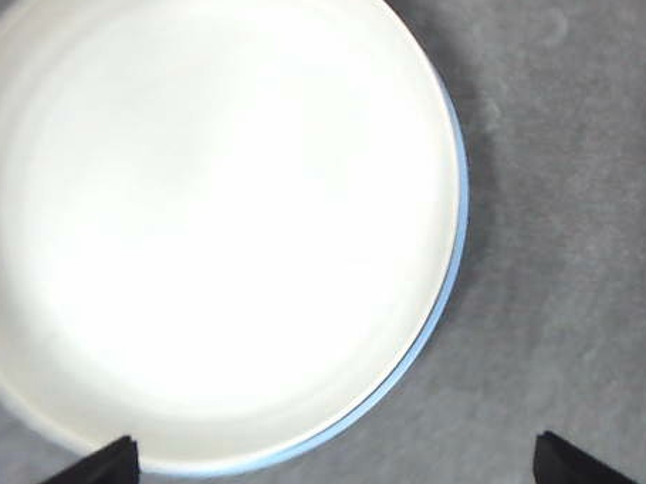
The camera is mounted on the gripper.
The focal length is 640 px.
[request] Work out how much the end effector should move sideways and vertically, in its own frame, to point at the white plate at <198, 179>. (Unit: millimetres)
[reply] Left 59 mm, up 23 mm
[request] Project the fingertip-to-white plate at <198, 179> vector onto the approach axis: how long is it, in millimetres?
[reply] 167 mm
